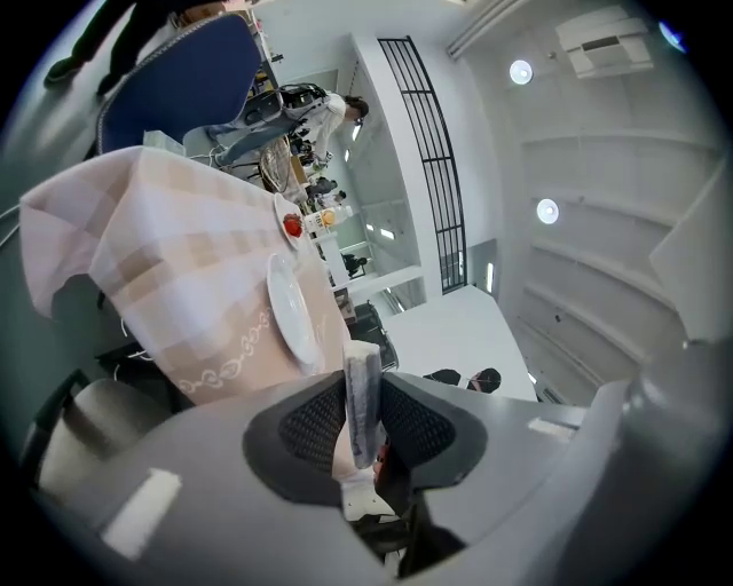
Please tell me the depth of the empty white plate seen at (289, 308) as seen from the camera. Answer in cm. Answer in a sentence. In this image, the depth of the empty white plate seen at (289, 308) is roughly 25.1 cm.
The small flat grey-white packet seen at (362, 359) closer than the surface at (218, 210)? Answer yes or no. Yes.
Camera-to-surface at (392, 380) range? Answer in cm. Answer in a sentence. Along the camera's viewing axis, the surface at (392, 380) is 9.1 cm out.
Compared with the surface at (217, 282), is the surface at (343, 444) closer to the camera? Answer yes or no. No.
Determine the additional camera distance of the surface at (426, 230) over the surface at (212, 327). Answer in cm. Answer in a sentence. The extra depth of the surface at (426, 230) over the surface at (212, 327) is 337.2 cm.
